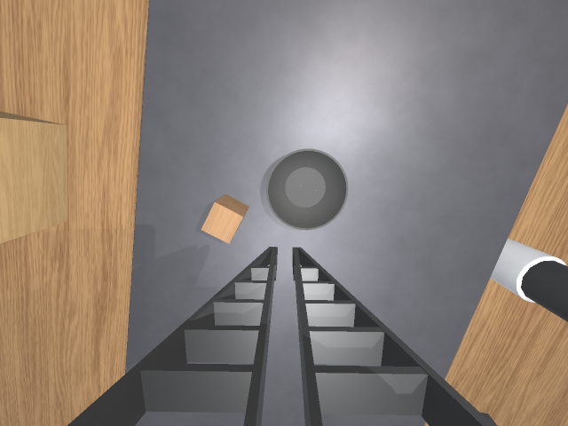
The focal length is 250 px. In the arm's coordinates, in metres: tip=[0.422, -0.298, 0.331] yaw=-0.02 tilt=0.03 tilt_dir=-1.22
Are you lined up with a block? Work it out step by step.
Block: at (224, 217)
Spot straight below the gripper: (283, 182)
Gap right in the image ≈ -0.084 m
Gap up in the image ≈ -0.043 m
Image right, in the arm's axes = (cos(yaw), sin(yaw)) = (cos(-0.02), sin(-0.02)) = (1.000, -0.020)
Image up, in the arm's axes = (-sin(yaw), cos(yaw)) = (0.020, 1.000)
Move = gap right · image right + gap up · image up = -0.084 · (1.000, -0.020) + (-0.043) · (0.020, 1.000) = (-0.085, -0.041) m
New position = tip + move = (0.422, -0.298) + (-0.085, -0.041) = (0.337, -0.339) m
Distance to move = √((-0.085)² + (-0.041)²) = 0.094 m
Lined up (within 0.02 m)? 0.094 ≥ 0.02, so no
